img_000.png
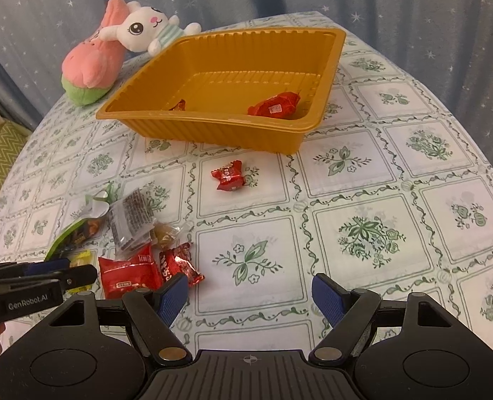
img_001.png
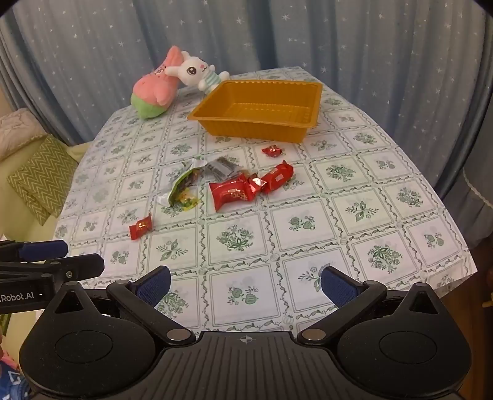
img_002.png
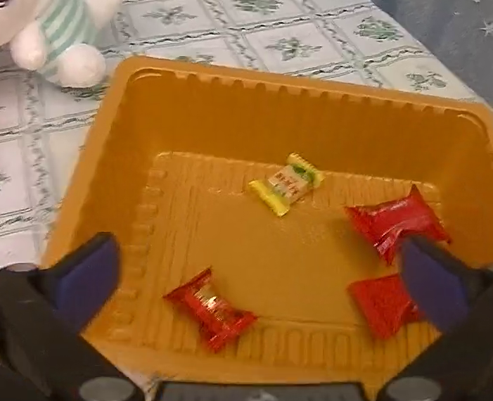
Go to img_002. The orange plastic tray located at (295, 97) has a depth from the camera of 353 mm.
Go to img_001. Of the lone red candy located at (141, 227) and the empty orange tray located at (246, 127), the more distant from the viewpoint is the empty orange tray.
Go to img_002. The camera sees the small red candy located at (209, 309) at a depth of 300 mm.
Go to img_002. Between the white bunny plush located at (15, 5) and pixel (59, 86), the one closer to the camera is the white bunny plush located at (15, 5).
